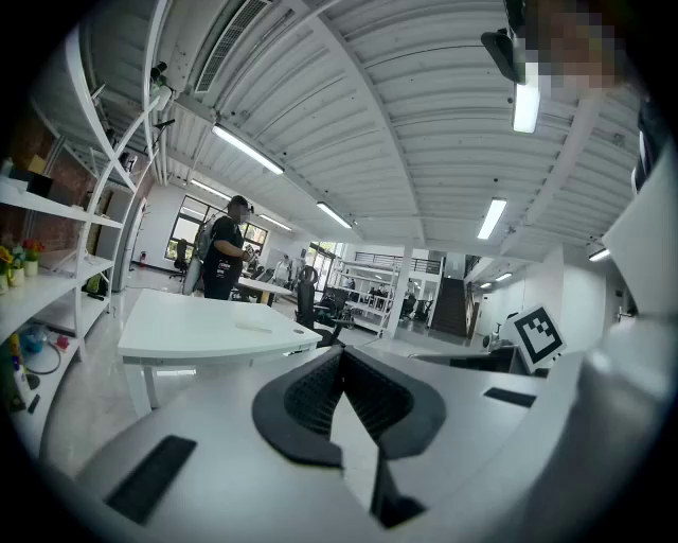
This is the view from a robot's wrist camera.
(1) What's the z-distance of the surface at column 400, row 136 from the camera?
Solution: 1516 mm
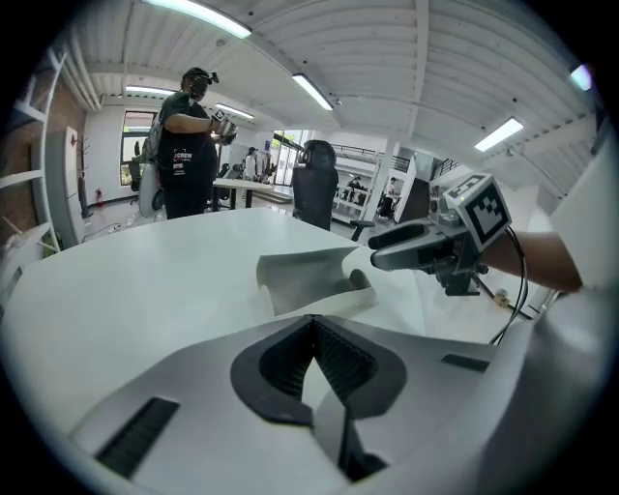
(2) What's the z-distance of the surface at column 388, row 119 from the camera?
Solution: 2470 mm
